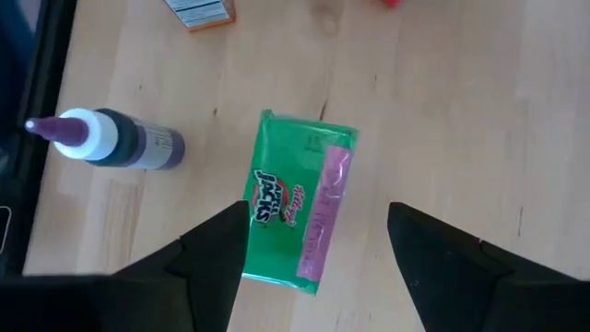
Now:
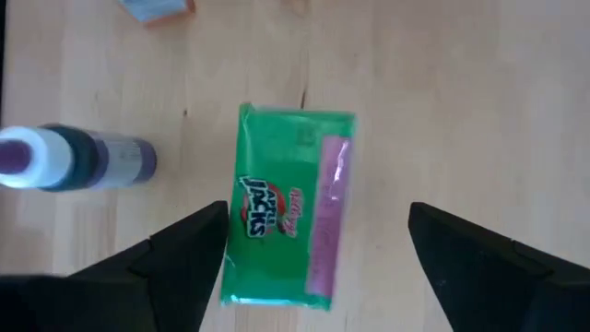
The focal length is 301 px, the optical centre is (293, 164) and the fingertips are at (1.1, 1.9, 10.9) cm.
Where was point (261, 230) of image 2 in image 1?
[265, 216]
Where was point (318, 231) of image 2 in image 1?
[313, 223]
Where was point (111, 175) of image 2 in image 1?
[145, 158]
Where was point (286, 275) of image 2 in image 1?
[281, 257]
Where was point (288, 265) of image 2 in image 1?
[284, 249]
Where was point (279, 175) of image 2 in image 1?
[287, 173]
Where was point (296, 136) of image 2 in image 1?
[305, 143]
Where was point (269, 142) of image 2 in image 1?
[282, 144]
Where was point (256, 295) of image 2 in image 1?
[256, 272]
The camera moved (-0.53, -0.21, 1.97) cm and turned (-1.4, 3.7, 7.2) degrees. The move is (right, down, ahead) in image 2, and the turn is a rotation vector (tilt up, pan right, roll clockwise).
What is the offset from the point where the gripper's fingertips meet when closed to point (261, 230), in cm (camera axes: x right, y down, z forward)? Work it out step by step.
In image 1: (265, 216)
Lens distortion: small
Corrected for the turn = (265, 216) rotated by (1.4, -3.7, -7.2) degrees = (252, 213)
Parallax in y = 213 - 230 = -17 px
Pixels from centre = 213 - 164 = 49 px
Depth = (focal length * move down - pixels from centre * move ahead) / parallax = (301 * (-0.21) - 49 * 1.97) / (-17) = (-63.21 - 96.53) / (-17) = -159.74 / (-17) = 9.4 cm
Right of the camera = (x - centre x) * depth / focal length = (261 - 293) * 9.4 / 301 = -1.0 cm
Down from the camera = (y - centre y) * depth / focal length = (230 - 164) * 9.4 / 301 = 2.1 cm
From the fingertips = (right, down, depth) - fingertips = (-1.0, 2.1, 9.4) - (1.1, 1.9, 10.9) = (-2.1, 0.2, -1.5) cm
If I closed now, would that point be between the fingertips? maybe
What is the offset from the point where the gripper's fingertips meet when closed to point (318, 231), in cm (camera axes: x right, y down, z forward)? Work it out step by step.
In image 1: (313, 223)
Lens distortion: small
Corrected for the turn = (313, 223) rotated by (1.4, -3.7, -7.2) degrees = (300, 214)
Parallax in x = 300 - 318 = -18 px
Pixels from centre = 300 - 293 = 7 px
Depth = (focal length * move right - pixels from centre * move ahead) / parallax = (301 * (-0.53) - 7 * 1.97) / (-18) = (-159.53 - 13.79) / (-18) = -173.32 / (-18) = 9.6 cm
Right of the camera = (x - centre x) * depth / focal length = (318 - 293) * 9.6 / 301 = 0.8 cm
Down from the camera = (y - centre y) * depth / focal length = (231 - 164) * 9.6 / 301 = 2.1 cm
From the fingertips = (right, down, depth) - fingertips = (0.8, 2.1, 9.6) - (1.1, 1.9, 10.9) = (-0.3, 0.2, -1.3) cm
If I closed now, would that point be between the fingertips? yes
